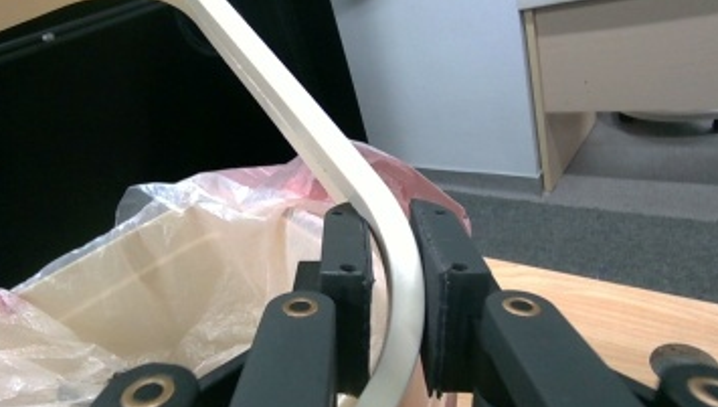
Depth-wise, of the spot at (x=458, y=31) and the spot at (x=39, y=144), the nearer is the spot at (x=39, y=144).
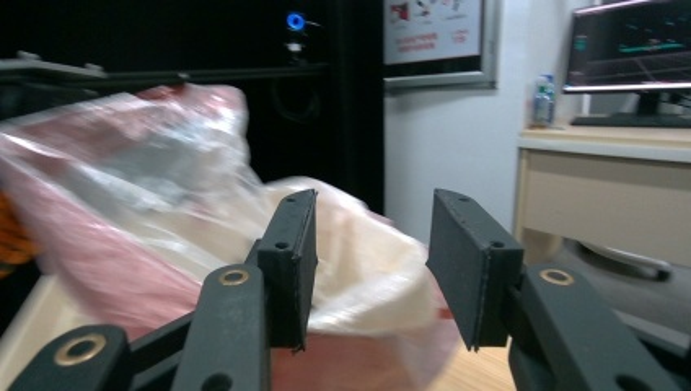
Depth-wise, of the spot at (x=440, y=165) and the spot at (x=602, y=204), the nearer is the spot at (x=602, y=204).
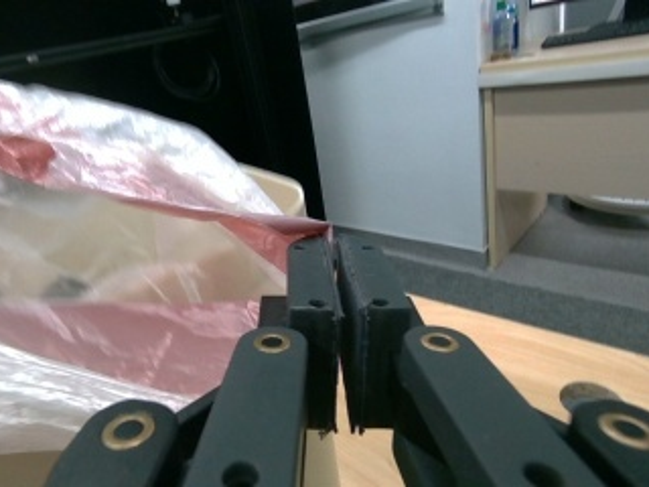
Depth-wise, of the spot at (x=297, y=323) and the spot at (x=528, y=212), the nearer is the spot at (x=297, y=323).
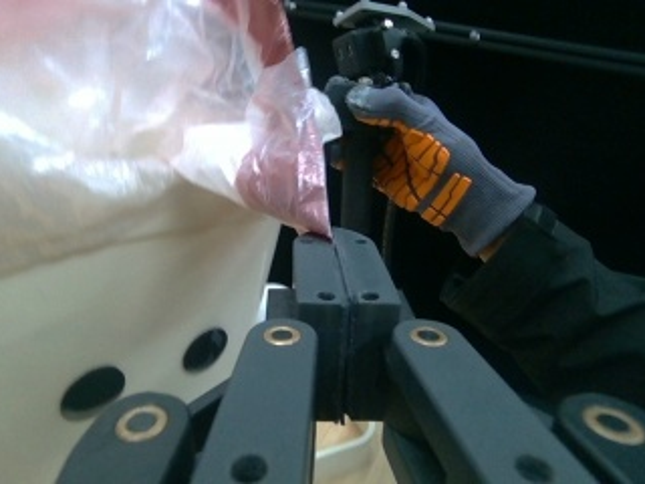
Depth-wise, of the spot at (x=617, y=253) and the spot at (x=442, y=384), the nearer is the spot at (x=442, y=384).
